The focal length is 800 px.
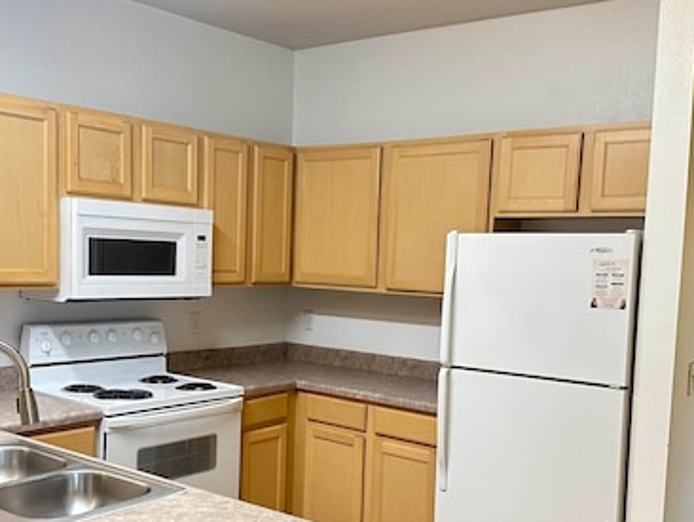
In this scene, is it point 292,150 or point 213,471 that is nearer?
point 213,471

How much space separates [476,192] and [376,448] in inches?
48.1

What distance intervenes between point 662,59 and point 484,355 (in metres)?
1.18

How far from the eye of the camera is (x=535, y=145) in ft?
11.2

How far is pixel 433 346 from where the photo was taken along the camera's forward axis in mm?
4042

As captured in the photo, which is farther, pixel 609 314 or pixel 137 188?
pixel 137 188

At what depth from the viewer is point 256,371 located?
413 centimetres

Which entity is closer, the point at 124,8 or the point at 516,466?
the point at 516,466

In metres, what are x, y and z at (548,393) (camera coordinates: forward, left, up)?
(2.89, -0.73, -0.48)

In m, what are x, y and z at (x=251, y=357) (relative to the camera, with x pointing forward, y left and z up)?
(4.40, 0.53, -0.54)

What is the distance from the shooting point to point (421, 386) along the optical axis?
384 cm

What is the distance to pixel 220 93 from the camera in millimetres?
4208

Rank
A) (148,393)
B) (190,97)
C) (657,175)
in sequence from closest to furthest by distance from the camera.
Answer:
(657,175) → (148,393) → (190,97)

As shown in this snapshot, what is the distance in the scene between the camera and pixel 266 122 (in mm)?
4474

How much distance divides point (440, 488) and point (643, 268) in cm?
115

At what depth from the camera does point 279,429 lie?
3768 mm

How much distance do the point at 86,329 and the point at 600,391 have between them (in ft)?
7.11

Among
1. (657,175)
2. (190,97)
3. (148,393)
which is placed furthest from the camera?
(190,97)

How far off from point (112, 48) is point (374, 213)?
4.66 feet

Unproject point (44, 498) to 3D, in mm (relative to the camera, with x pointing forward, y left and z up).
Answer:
(2102, 820, -642)

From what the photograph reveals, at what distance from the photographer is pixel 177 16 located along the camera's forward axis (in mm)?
3971

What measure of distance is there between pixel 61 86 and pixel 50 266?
2.84ft

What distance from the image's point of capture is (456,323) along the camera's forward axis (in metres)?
3.13
